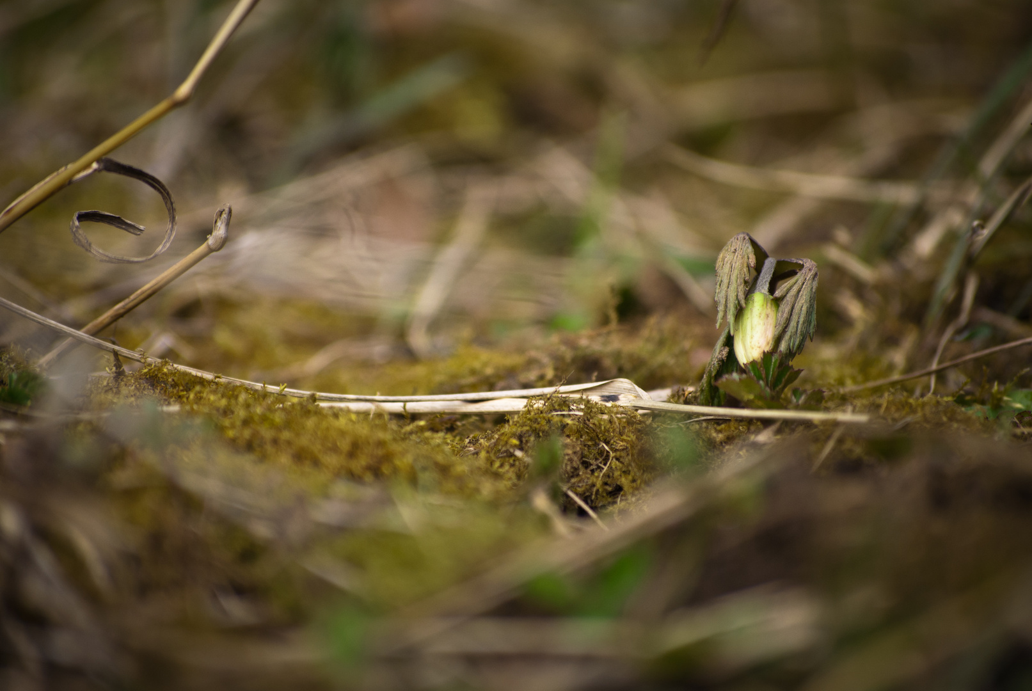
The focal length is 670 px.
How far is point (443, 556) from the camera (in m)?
0.142
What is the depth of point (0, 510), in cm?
14.5
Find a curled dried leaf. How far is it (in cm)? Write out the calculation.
Position in the image: (119, 219)
Endpoints: (96, 257), (149, 173)
Span in the image = √((149 − 96)² + (257 − 173)²) = 99 px
Real span ≈ 2.9 cm
Distance = focal length × real span ÷ span in the image = 670 × 2.9 ÷ 99 = 19.6 cm
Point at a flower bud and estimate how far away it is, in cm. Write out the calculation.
Position in the image: (754, 327)
Endpoints: (743, 364), (764, 293)
Span in the image = √((764 − 743)² + (364 − 293)²) = 74 px
Real span ≈ 2.0 cm
Distance = focal length × real span ÷ span in the image = 670 × 2.0 ÷ 74 = 18.1 cm
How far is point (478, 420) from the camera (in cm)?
20.9
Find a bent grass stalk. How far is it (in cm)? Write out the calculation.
Position in the image: (151, 285)
Endpoints: (40, 365), (230, 215)
Span in the image = √((230 − 40)² + (365 − 215)²) = 242 px
Real span ≈ 7.2 cm
Distance = focal length × real span ÷ span in the image = 670 × 7.2 ÷ 242 = 19.9 cm
